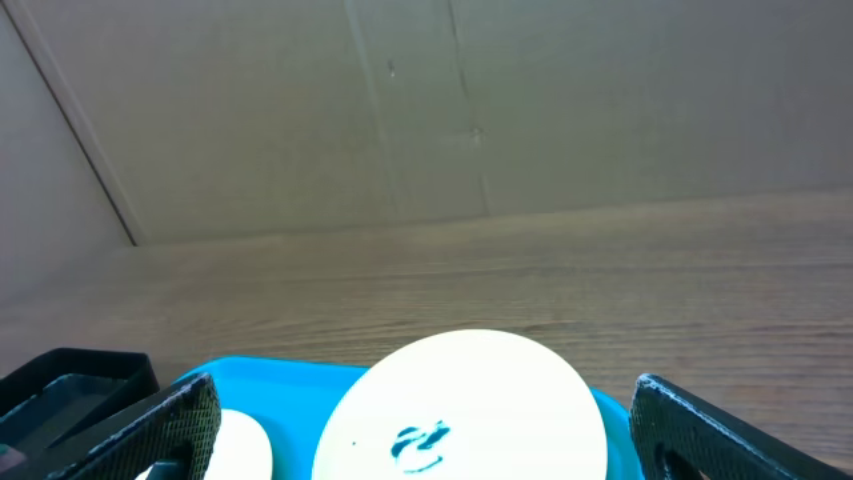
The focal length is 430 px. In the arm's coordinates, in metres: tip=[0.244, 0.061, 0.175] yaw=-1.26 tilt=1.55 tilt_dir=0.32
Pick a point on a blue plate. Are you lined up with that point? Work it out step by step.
Blue plate: at (288, 392)
Where the gripper would land if lowered straight down: below the picture
Gap right in the picture ≈ -0.174 m
Gap up in the picture ≈ 0.223 m
Picture right, in the arm's axes = (cos(yaw), sin(yaw)) = (cos(-1.26), sin(-1.26)) = (0.306, -0.952)
Picture up, in the arm's axes = (-sin(yaw), cos(yaw)) = (0.952, 0.306)
Move = gap right · picture right + gap up · picture up = -0.174 · (0.306, -0.952) + 0.223 · (0.952, 0.306) = (0.159, 0.234) m
New position = tip + move = (0.244, 0.061) + (0.159, 0.234) = (0.403, 0.295) m
Length of the move = √(0.159² + 0.234²) = 0.283 m
Lined up (within 0.02 m)? 0.283 ≥ 0.02, so no
